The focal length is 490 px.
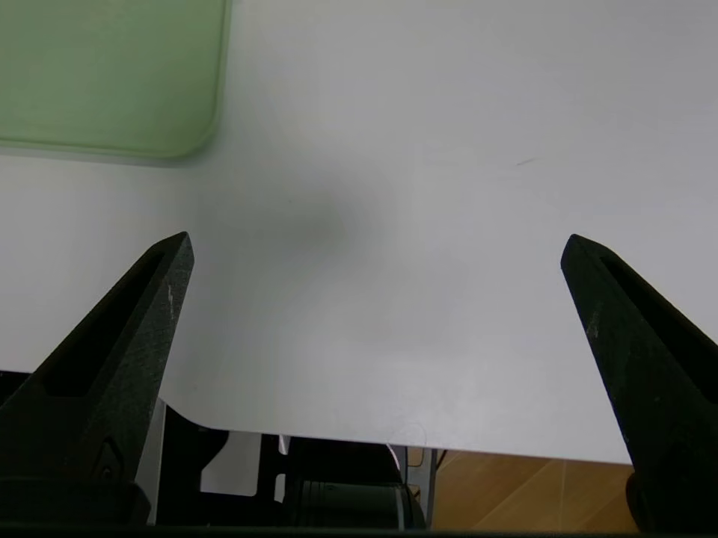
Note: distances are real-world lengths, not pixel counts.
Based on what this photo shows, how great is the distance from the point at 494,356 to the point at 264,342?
0.488 feet

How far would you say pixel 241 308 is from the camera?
0.309 metres

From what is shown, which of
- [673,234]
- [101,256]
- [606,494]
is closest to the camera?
[101,256]

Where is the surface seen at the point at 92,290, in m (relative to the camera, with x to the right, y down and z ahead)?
(-0.172, 0.014, 0.303)

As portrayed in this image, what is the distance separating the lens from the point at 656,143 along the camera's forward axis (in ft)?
1.079

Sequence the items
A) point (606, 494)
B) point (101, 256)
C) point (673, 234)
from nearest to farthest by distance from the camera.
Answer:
point (101, 256) → point (673, 234) → point (606, 494)

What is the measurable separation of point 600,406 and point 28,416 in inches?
13.09

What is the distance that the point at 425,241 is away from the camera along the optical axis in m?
0.317

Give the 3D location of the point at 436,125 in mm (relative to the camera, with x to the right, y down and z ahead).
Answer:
(50, -94, 320)

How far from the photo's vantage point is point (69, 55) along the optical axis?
0.306 metres

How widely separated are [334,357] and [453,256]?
0.101 m

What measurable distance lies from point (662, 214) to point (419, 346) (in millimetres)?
182

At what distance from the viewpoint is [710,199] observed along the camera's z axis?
33.0 cm

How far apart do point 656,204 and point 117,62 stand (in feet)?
1.198

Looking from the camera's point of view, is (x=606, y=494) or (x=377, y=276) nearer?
(x=377, y=276)

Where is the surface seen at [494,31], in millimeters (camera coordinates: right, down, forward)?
(89, -158, 325)

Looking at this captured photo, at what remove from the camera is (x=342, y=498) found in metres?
0.302

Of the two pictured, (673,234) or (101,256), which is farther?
(673,234)

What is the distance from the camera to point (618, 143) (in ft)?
1.073

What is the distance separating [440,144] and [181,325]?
20.5 centimetres

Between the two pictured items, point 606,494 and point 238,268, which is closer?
point 238,268

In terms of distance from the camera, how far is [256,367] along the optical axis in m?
0.309

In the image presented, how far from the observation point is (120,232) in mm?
306
